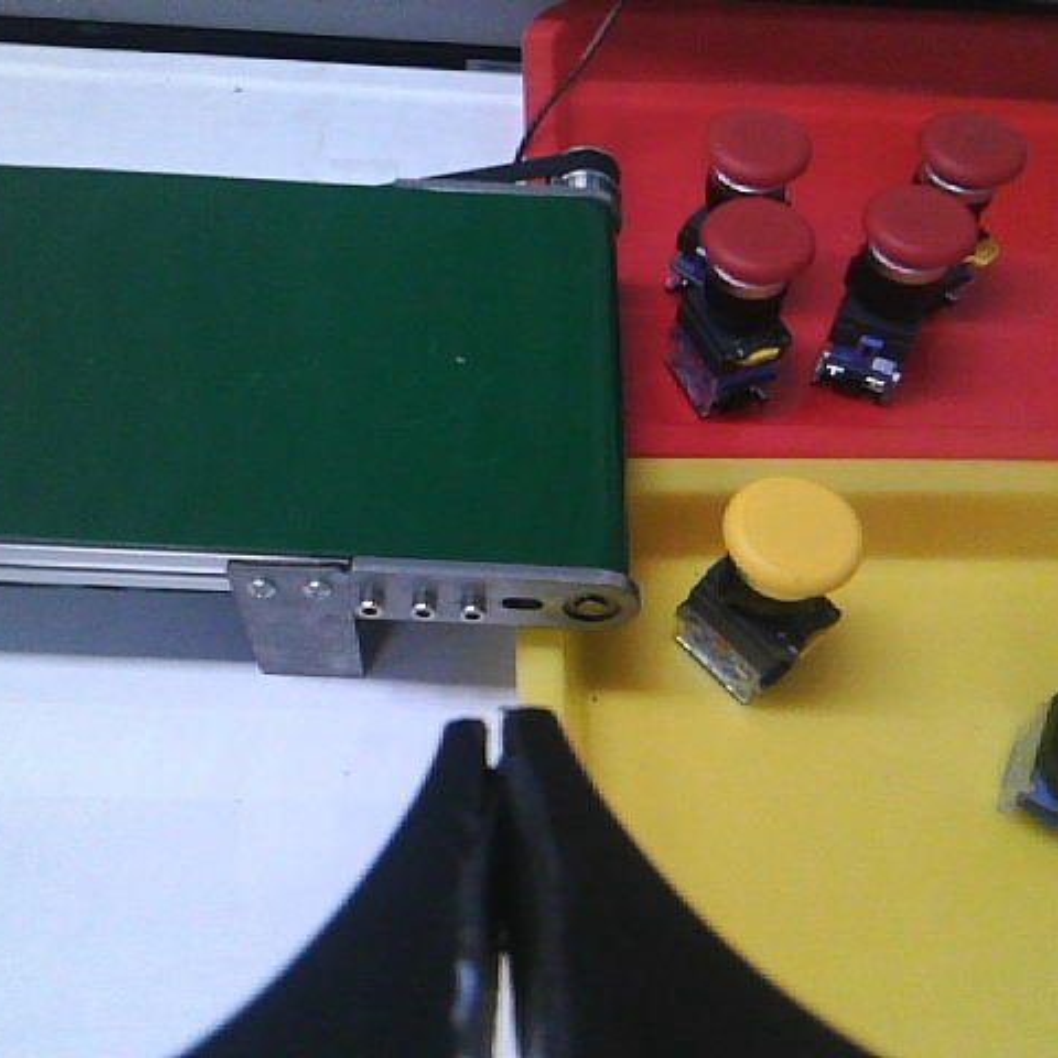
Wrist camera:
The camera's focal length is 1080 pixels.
Prompt: Does the red button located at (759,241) measure more than 0.09 metres in width? Answer in JSON.
Response: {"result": false}

Prompt: Picture-wise, does getting the red button to the yellow plastic tray located at (823,816) require moving it down or up? Answer in JSON.
Response: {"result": "down"}

Prompt: Toward which side of the image, left or right, must the red button move to be horizontally centred? Answer in JSON.
Response: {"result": "left"}

